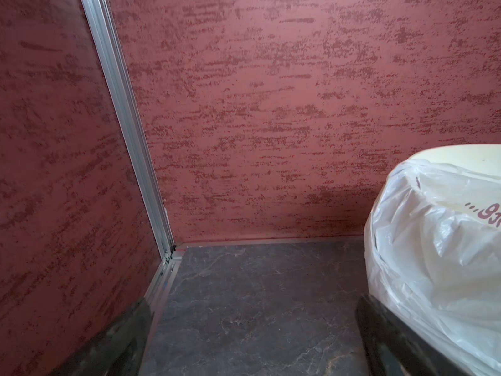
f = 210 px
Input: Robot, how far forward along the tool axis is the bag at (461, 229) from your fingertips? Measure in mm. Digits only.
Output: 45
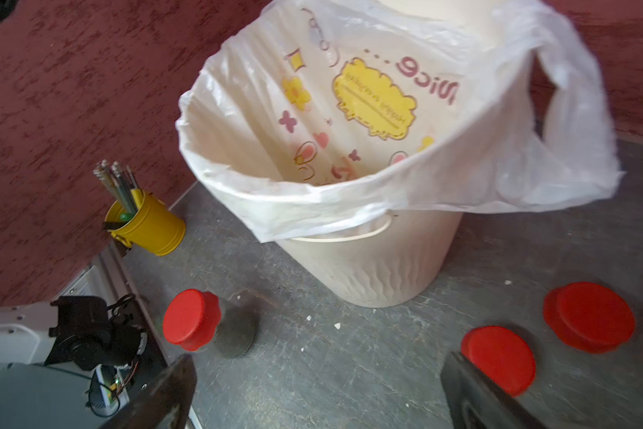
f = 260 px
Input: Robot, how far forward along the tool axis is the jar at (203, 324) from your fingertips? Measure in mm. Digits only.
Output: 173
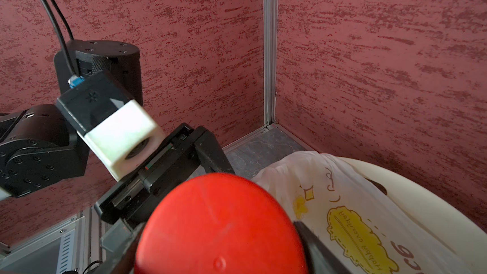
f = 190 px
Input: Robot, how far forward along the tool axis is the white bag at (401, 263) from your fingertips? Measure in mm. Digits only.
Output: 90
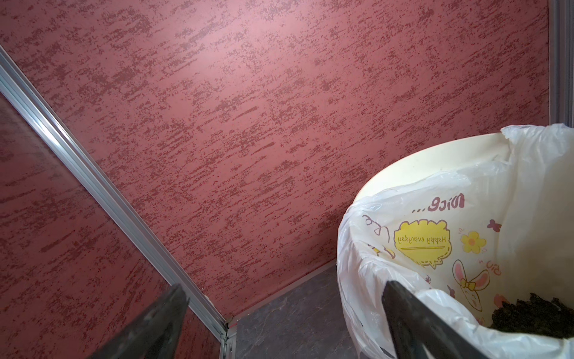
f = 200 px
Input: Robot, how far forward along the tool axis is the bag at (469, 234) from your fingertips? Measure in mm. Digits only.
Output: 184
